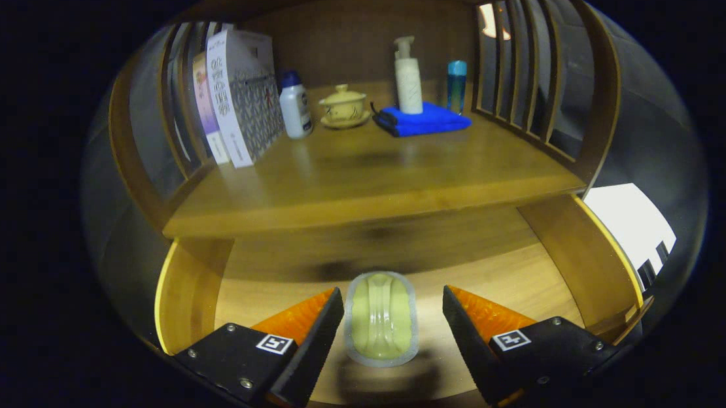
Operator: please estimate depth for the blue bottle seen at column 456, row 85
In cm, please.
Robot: 30.1 cm
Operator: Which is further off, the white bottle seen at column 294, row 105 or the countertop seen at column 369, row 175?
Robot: the white bottle
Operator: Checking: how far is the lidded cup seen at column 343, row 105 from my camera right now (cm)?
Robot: 30.3 cm
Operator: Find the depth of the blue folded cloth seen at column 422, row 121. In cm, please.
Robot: 29.3 cm
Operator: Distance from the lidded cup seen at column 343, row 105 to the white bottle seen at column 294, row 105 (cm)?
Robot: 7.7 cm
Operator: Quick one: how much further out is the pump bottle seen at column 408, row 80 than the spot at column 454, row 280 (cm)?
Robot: 7.6 cm
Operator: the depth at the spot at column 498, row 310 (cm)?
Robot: 8.5 cm
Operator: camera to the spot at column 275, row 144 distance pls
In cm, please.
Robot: 32.8 cm
